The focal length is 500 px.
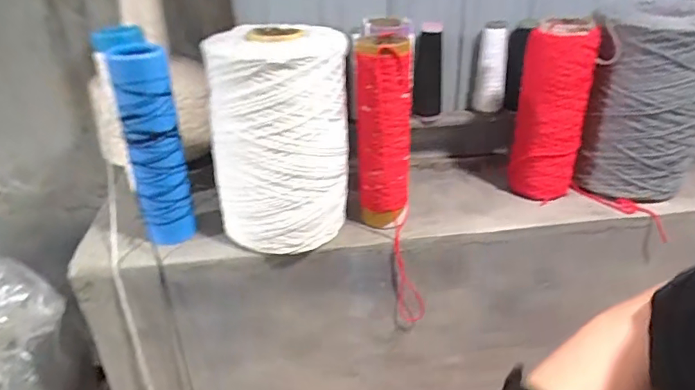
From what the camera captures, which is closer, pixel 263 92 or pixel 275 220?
pixel 263 92

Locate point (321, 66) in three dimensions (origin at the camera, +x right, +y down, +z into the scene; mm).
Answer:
(-34, -167, 650)

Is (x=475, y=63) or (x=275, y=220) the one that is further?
(x=475, y=63)

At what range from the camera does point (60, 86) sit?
1.232 meters

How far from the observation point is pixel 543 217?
2.686 ft

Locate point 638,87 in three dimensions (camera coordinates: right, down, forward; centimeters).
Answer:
(43.6, -16.1, 74.8)

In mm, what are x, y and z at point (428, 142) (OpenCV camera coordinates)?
(161, -105, 990)

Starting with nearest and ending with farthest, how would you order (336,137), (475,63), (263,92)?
1. (263,92)
2. (336,137)
3. (475,63)

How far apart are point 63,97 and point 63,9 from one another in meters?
0.215

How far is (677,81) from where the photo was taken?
730 mm

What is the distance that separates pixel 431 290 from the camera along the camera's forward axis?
855 mm

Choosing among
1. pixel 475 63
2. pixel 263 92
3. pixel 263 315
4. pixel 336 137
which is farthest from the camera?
pixel 475 63

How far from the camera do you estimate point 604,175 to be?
85.5 centimetres

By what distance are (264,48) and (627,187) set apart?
63.8 centimetres

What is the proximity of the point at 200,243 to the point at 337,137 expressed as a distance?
0.272 metres

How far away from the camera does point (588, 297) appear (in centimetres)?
89.6

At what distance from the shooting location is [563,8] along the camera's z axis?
1.014 meters

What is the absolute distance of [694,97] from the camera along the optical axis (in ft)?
2.461

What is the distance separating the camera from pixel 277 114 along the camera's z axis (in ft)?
2.146

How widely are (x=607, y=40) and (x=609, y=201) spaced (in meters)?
0.272

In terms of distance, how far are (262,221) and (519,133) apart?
448mm

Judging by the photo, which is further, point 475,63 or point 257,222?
point 475,63

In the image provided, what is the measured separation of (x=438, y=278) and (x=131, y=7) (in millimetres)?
817
